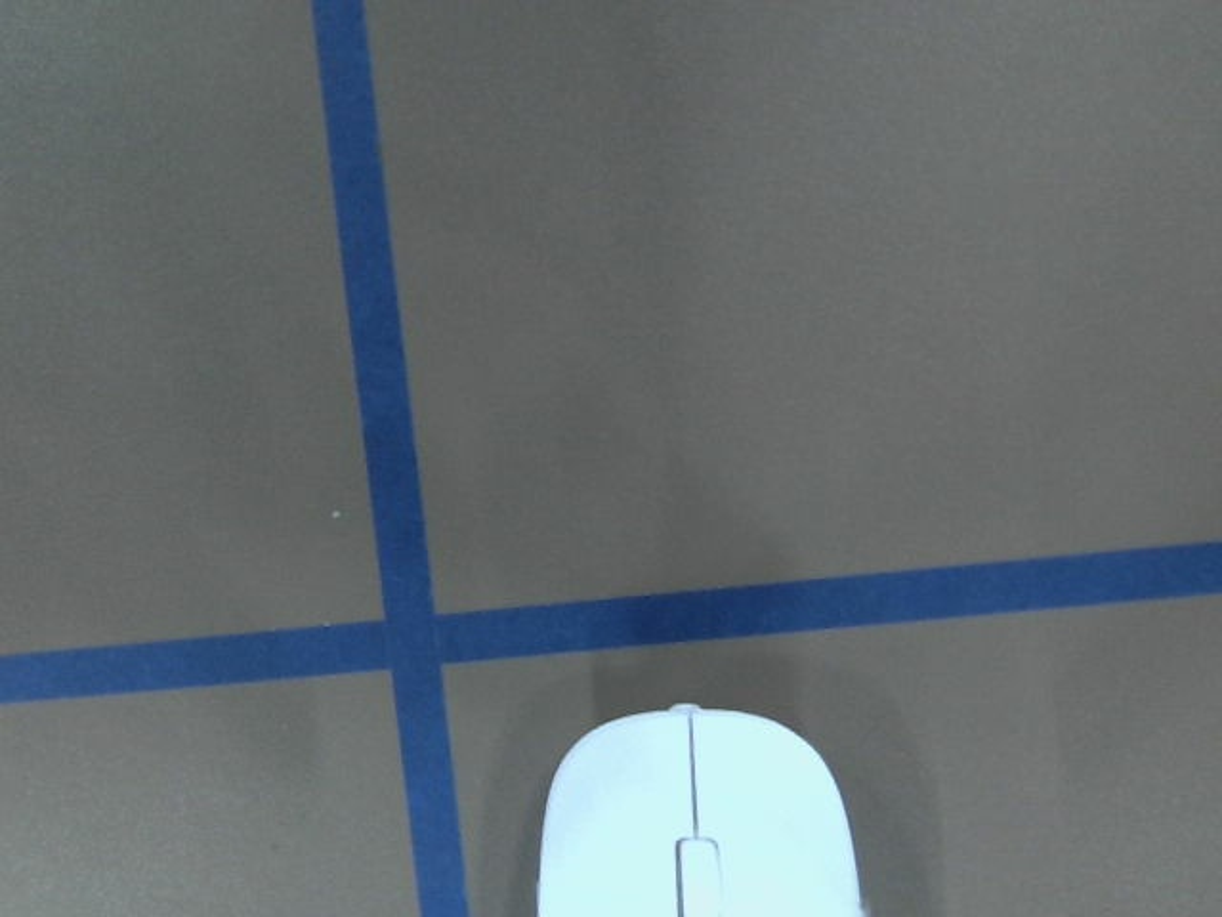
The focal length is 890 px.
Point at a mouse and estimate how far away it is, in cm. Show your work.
Position in the image: (688, 822)
Opposite edges: (547, 810), (846, 810)
Size in the image = 846 - 547 = 299 px
Real size ≈ 5.2 cm
Distance from the camera = focal length × real size / size in the image = 890 × 5.2 / 299 = 15.5 cm
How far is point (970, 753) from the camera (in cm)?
16.9
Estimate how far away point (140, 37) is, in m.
0.168
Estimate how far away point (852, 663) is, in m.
0.169
